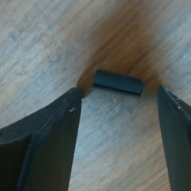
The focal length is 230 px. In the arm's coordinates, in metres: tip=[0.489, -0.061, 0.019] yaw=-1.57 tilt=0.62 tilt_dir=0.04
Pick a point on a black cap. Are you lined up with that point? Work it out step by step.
Black cap: at (118, 83)
Going straight down, the gripper lands at: (118, 92)
Offset right in the image: about 0.000 m
Offset up in the image: about 0.007 m
Image right, in the arm's axes = (cos(yaw), sin(yaw)) = (cos(-1.57), sin(-1.57)) = (0.001, -1.000)
Image up, in the arm's axes = (-sin(yaw), cos(yaw)) = (1.000, 0.001)
Move = offset right * image right + offset up * image up = 0.000 * (0.001, -1.000) + 0.007 * (1.000, 0.001) = (0.007, 0.000) m
Target = tip + move = (0.489, -0.061) + (0.007, 0.000) = (0.496, -0.061) m
Length of the move = sqrt(0.007^2 + 0.000^2) = 0.007 m
Lined up (within 0.02 m)? 0.007 < 0.02, so yes
